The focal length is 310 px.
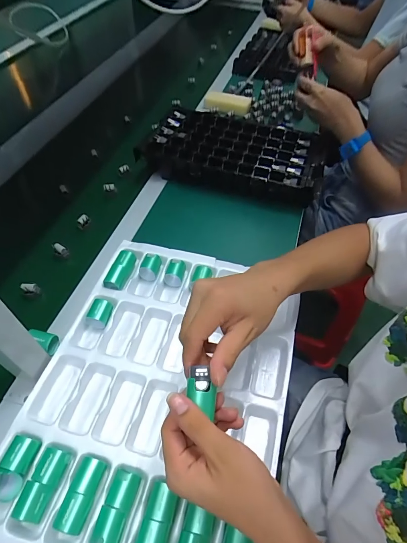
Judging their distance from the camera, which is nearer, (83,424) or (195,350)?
(195,350)

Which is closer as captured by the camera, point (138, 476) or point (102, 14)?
point (138, 476)

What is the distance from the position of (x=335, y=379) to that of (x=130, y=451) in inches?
15.62

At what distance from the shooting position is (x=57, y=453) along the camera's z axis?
0.316 m

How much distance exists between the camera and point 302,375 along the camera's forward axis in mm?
563

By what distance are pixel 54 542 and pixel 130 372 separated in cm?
19.6

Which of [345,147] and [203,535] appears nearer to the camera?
[203,535]

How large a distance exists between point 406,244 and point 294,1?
1.192m

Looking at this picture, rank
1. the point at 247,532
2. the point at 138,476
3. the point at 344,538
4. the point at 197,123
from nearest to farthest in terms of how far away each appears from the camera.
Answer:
the point at 247,532
the point at 344,538
the point at 138,476
the point at 197,123

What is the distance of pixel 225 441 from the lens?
0.227m

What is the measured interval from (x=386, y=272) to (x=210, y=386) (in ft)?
0.922

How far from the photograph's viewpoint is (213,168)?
675mm

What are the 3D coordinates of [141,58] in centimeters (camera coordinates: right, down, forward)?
(-23.3, -76.8, 131.5)

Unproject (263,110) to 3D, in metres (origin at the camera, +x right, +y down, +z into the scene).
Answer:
(0.161, -0.412, 0.920)

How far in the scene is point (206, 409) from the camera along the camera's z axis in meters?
0.247

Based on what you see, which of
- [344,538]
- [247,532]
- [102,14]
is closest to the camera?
[247,532]

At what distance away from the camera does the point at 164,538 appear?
0.272m

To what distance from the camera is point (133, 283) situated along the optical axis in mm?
507

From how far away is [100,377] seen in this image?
1.340 feet

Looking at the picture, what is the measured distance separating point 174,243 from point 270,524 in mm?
555

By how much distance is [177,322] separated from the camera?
1.521 feet

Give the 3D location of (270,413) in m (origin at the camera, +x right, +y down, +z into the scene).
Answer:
(0.086, 0.182, 0.368)

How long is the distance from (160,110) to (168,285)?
65.3 centimetres
